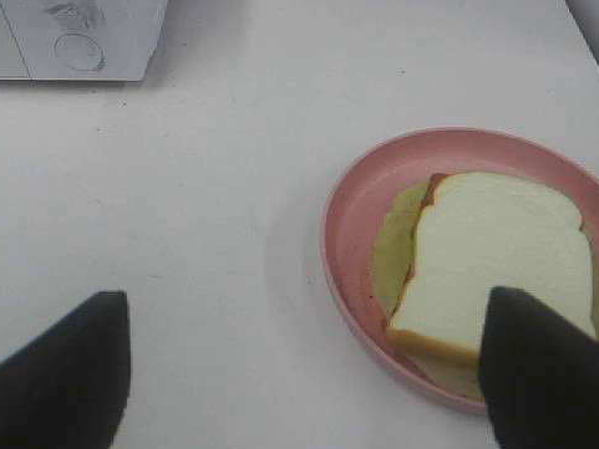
**Question:** how far is the sandwich located at [493, 251] from the surface at [338, 438] in real life
I need it in inches. Tell me briefly.
**Answer:** Roughly 5 inches in a straight line.

**Question:** I want to know how far the round pink plate located at [338, 210] is from the camera. I need it in inches. Tell me briefly.
**Answer:** That's 17 inches.

**Question:** Determine the distance from the surface at [216, 312] to the round pink plate located at [338, 210]. I need it in inches. Tell me briefly.
**Answer:** About 4 inches apart.

**Question:** Camera distance of the sandwich located at [493, 251], in inches? Tell me briefly.
**Answer:** Close to 15 inches.

**Question:** In terms of distance to the camera, which is greater: the surface at [429, 64] or the surface at [216, 312]? Tell me briefly.
**Answer:** The surface at [429, 64].

**Question:** Check which of the surface at [0, 204] and the surface at [426, 5] is farther from the camera. Tell me briefly.
**Answer:** I think the surface at [426, 5].

**Question:** Of the surface at [338, 438] and the surface at [262, 279], which sits deeper in the scene? Tell me briefly.
**Answer:** The surface at [262, 279] is farther.

**Question:** What's the distance to the surface at [206, 200] from the camera position, in inches? Tell me briefly.
**Answer:** I'd estimate 18 inches.

